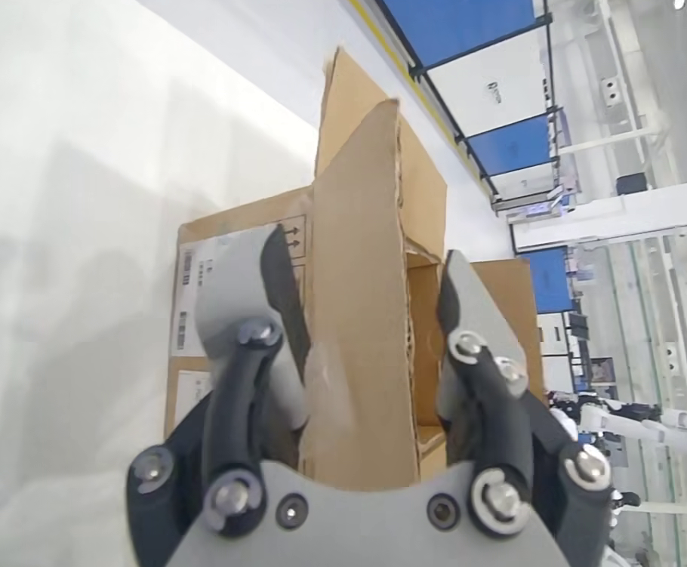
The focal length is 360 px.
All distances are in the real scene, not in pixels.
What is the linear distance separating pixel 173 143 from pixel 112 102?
6.0 centimetres

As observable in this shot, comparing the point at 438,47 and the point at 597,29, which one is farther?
the point at 597,29

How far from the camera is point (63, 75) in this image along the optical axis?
0.909ft

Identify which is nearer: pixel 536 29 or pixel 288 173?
pixel 288 173

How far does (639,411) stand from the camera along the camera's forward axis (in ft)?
6.09

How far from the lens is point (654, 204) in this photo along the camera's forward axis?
18.014ft

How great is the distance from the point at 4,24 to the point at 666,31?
898.4 cm

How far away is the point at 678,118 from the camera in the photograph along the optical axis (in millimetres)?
5441

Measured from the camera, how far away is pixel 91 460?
10.90 inches

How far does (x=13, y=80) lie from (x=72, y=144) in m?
0.05

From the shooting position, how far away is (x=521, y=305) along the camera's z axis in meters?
0.47

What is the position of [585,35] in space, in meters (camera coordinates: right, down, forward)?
(4.229, -4.361, 5.543)

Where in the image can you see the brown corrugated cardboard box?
[359,302]

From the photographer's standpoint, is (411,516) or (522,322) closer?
(411,516)

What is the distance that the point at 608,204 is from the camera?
19.333ft

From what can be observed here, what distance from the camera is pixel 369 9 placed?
2327mm

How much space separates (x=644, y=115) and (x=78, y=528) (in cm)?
841.2

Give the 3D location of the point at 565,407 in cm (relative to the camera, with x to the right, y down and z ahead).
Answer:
(131.5, 74.1, 207.9)
